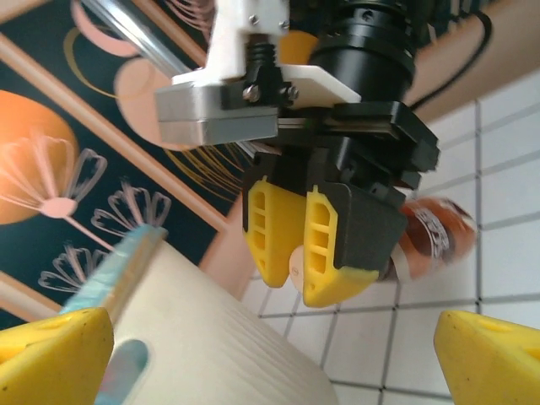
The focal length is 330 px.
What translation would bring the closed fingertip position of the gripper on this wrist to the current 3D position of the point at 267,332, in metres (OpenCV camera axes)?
(-0.003, 0.108, 0.278)

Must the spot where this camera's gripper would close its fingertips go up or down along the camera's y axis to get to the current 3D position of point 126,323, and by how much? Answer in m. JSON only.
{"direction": "down", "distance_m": 0.056}

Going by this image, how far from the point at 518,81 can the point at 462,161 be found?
16.9cm

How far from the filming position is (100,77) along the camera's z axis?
2.445ft

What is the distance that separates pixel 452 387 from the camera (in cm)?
8.7

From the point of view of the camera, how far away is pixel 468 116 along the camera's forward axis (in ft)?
1.868

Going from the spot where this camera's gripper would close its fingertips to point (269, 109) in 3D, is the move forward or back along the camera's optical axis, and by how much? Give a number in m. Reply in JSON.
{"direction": "forward", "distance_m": 0.035}

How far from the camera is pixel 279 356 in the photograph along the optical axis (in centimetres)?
36.2

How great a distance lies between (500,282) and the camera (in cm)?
34.6

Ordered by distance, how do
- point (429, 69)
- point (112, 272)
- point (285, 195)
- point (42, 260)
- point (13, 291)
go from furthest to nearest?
point (429, 69) → point (42, 260) → point (13, 291) → point (112, 272) → point (285, 195)

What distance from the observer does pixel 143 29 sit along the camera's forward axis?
0.792 metres

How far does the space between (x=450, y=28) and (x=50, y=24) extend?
801 millimetres

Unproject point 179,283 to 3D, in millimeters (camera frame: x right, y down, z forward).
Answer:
(-82, 73, 307)

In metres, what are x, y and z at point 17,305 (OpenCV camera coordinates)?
(-0.412, 0.165, 0.542)

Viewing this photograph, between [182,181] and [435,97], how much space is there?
22.59 inches

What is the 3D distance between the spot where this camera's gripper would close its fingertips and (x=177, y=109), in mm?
88

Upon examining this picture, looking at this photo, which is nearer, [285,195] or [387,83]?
[387,83]

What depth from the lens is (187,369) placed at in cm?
27.6

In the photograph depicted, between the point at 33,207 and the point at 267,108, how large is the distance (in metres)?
0.632

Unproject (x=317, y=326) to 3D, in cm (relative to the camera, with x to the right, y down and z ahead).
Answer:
(7.5, 18.6, 50.9)

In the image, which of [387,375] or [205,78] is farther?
[387,375]

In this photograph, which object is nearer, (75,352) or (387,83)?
(75,352)

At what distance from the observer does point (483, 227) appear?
403mm

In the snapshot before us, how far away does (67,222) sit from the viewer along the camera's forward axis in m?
0.621

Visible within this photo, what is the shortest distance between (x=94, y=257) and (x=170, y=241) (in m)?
0.155

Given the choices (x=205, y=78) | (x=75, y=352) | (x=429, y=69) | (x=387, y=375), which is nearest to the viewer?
(x=75, y=352)

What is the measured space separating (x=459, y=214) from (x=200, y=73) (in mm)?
223
